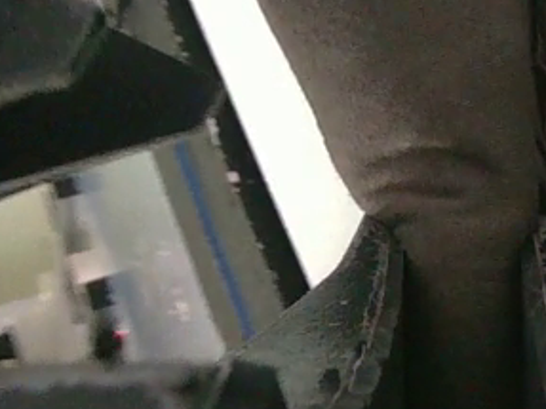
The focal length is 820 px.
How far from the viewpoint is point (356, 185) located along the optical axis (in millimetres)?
125

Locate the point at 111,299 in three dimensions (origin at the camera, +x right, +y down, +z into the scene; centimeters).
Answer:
(-14.9, 9.0, 87.4)

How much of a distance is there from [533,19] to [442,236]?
44 millimetres

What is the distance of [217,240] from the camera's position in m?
0.413

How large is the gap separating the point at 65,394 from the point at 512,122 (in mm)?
92

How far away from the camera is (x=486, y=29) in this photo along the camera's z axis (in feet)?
0.386

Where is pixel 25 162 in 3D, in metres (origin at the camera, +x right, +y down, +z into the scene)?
(-0.052, -0.010, 0.196)

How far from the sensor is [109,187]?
0.689 meters

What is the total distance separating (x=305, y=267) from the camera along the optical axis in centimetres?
31.1

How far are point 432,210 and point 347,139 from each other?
18 mm

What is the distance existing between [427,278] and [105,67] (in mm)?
112

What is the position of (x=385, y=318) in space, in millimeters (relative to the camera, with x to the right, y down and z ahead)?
(13, 13, 92)

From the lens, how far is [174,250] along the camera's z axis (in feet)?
1.657

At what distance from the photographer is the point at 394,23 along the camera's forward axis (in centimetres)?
11.9

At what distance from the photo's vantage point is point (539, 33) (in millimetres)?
131

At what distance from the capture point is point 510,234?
0.113 m
